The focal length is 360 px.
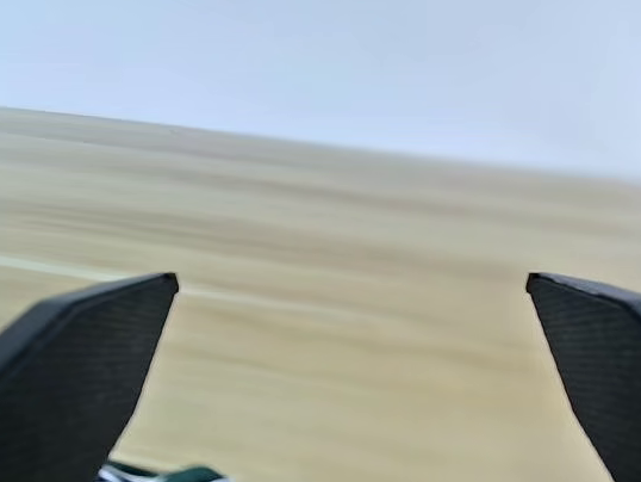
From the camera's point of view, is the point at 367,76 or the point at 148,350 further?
the point at 367,76

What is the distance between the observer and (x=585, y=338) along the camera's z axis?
7.1 cm

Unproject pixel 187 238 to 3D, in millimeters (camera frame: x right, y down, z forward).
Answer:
(-139, -3, 379)

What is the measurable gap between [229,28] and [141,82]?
0.193m

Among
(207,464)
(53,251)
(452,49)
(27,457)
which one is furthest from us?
(452,49)

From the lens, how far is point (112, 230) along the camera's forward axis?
0.382m

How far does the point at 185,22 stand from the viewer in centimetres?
57.6

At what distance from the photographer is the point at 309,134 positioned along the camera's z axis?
623 millimetres

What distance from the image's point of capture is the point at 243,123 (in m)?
0.640

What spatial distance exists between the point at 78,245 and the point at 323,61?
0.420 metres

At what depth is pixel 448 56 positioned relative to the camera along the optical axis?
52.4 cm

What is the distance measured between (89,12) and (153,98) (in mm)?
147

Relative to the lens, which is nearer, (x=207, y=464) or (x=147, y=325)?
(x=147, y=325)

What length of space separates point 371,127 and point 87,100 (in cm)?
51.8

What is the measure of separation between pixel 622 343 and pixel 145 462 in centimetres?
19.7

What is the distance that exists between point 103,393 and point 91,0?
735 mm

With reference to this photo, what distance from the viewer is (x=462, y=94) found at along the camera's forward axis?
543 mm

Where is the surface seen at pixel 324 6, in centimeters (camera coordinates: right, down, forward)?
(0.6, -33.1, 52.8)

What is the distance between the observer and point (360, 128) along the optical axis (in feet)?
1.967

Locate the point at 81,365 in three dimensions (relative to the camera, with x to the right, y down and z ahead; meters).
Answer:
(-0.039, 0.020, 0.058)

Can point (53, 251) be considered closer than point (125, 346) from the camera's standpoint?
No

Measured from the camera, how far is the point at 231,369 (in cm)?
22.9

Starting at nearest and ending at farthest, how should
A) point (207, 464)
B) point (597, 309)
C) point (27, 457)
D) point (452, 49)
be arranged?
1. point (27, 457)
2. point (597, 309)
3. point (207, 464)
4. point (452, 49)
